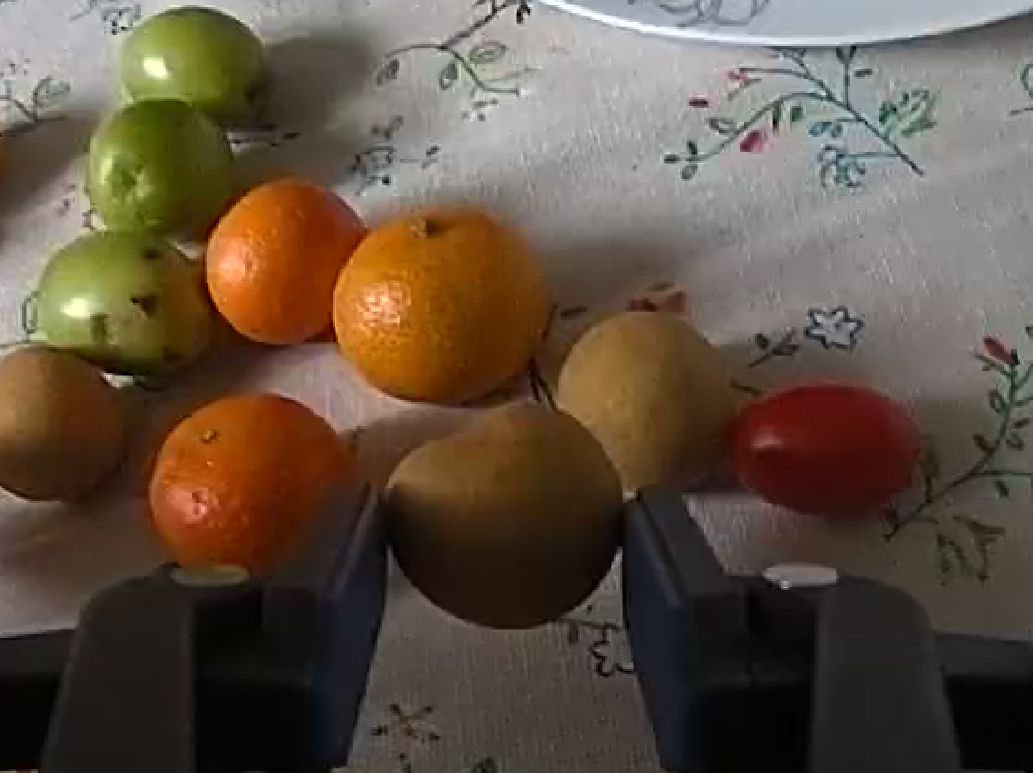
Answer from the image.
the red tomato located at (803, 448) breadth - 19 mm
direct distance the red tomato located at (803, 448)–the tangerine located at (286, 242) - 95 mm
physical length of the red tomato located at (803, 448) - 28 mm
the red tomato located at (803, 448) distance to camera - 188 mm
